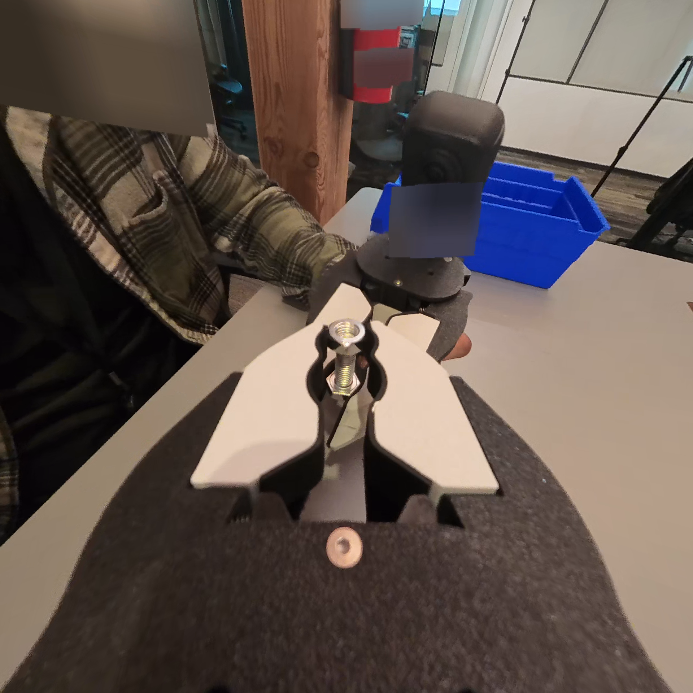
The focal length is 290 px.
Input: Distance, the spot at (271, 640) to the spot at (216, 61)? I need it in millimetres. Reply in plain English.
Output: The spot at (216, 61) lies at a distance from the spot at (271, 640) of about 4685 mm.
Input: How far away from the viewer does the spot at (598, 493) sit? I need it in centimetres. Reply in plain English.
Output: The spot at (598, 493) is at a depth of 24.1 cm.
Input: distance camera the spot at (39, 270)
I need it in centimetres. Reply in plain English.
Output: The depth of the spot at (39, 270) is 23.7 cm.
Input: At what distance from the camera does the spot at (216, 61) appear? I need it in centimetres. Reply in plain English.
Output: The depth of the spot at (216, 61) is 318.9 cm.
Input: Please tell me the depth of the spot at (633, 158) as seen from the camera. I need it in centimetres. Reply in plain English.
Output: From where the picture was taken, the spot at (633, 158) is about 356.7 cm away.
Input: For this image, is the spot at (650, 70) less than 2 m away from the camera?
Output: No
